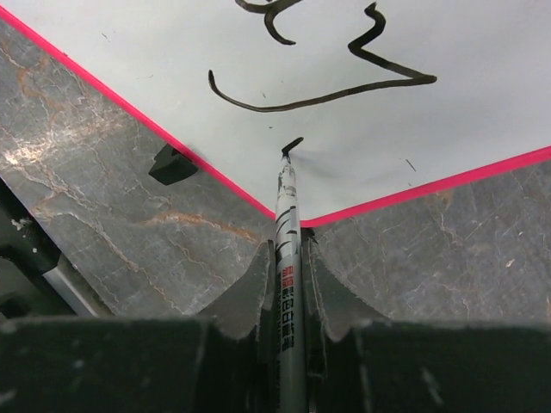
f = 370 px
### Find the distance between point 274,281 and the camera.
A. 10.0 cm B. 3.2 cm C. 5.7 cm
A

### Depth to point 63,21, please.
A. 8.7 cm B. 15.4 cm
B

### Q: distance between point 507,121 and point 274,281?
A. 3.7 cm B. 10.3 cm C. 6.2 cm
B

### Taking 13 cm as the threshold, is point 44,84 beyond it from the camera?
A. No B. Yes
B

